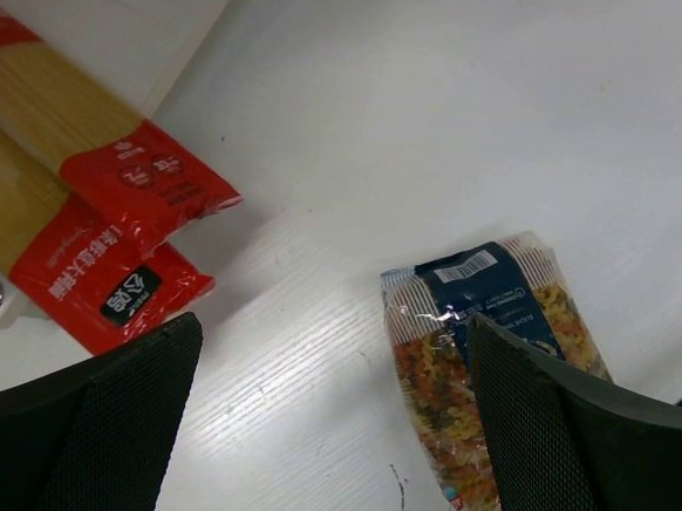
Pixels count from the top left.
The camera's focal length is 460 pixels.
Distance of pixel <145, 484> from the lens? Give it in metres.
Approximately 0.107 metres

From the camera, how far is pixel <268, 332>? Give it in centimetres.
Approximately 37.4 centimetres

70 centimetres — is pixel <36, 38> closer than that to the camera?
Yes

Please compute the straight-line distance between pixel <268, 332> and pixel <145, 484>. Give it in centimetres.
Approximately 26.6 centimetres

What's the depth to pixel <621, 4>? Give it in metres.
Approximately 0.409 metres

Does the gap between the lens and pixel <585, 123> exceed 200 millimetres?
Yes

